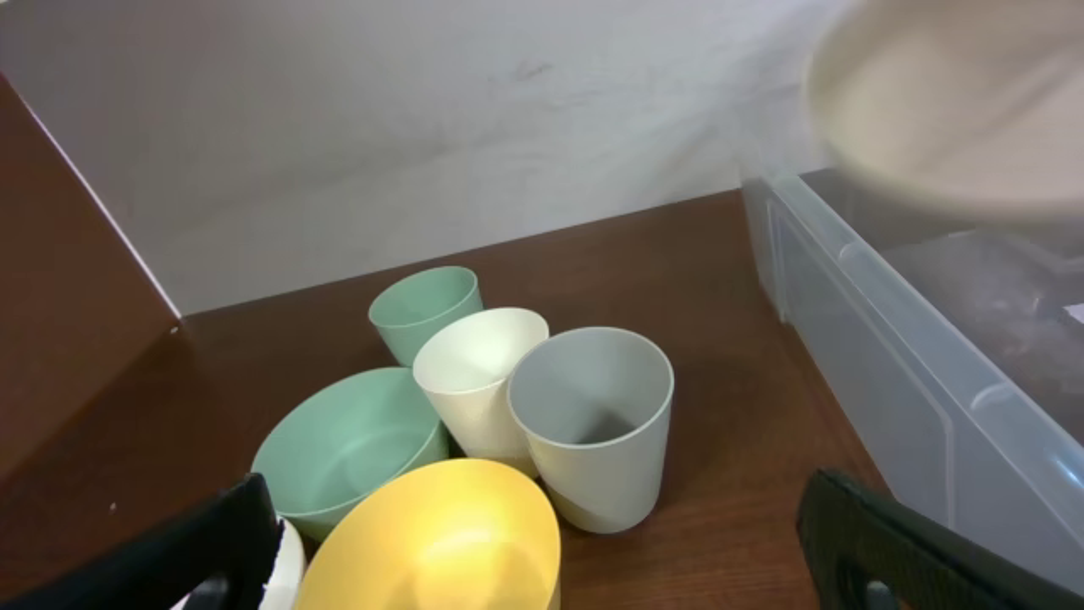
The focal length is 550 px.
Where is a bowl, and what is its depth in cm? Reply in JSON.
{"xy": [446, 543], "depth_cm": 29.1}
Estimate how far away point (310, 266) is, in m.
0.667
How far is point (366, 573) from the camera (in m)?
0.266
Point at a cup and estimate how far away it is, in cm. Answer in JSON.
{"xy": [593, 380], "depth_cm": 28.9}
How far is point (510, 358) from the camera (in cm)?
33.4
